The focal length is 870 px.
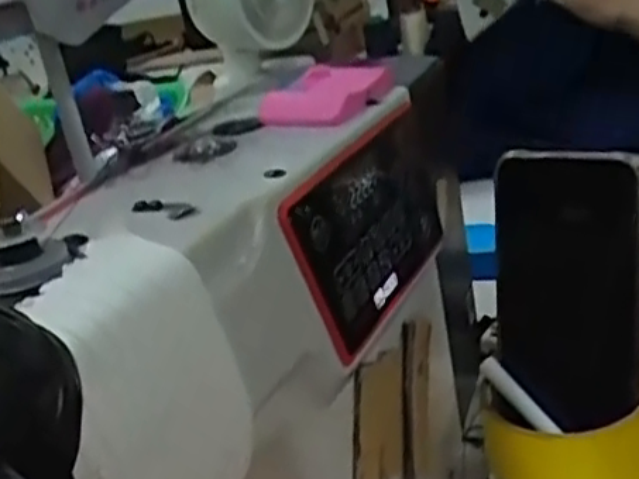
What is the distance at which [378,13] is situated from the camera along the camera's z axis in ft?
5.048

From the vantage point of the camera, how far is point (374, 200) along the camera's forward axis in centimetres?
38.4

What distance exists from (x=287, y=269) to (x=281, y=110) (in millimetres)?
99

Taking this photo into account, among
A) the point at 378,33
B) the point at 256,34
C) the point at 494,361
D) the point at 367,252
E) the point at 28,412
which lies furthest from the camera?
the point at 378,33

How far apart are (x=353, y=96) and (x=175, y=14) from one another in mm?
1971

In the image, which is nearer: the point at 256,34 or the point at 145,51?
the point at 256,34

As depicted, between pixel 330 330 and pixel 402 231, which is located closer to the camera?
pixel 330 330

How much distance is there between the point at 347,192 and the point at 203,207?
0.252ft

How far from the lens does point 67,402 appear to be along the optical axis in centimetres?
22.1

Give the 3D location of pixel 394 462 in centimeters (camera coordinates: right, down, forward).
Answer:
(3.6, 10.7, 41.8)

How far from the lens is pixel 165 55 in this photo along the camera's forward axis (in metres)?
2.325

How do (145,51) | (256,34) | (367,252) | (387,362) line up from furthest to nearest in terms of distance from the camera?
(145,51) → (256,34) → (387,362) → (367,252)

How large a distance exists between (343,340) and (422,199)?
0.113 metres

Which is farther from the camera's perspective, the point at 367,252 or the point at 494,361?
the point at 494,361

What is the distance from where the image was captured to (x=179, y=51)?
7.475 feet

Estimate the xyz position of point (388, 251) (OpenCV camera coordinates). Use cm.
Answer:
(3.1, 0.5, 38.9)

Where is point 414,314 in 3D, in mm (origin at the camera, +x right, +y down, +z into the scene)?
(47, 38, 437)

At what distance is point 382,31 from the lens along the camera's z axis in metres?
1.506

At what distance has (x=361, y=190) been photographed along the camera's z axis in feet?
1.238

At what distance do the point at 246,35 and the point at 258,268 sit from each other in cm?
106.1

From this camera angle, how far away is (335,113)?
0.387m

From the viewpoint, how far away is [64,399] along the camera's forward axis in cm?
22.0
